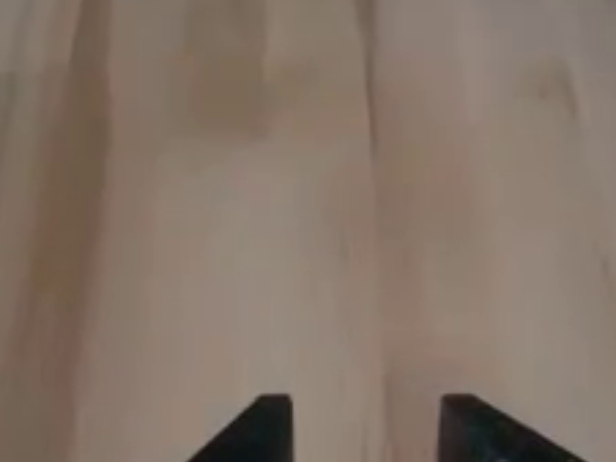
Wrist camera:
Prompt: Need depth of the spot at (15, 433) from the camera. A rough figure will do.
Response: Depth: 304 mm.

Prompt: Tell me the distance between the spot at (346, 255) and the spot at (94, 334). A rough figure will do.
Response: roughly 101 mm

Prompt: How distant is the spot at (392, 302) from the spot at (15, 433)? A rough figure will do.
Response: It's about 145 mm.

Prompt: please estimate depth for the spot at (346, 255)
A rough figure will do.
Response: Around 350 mm.

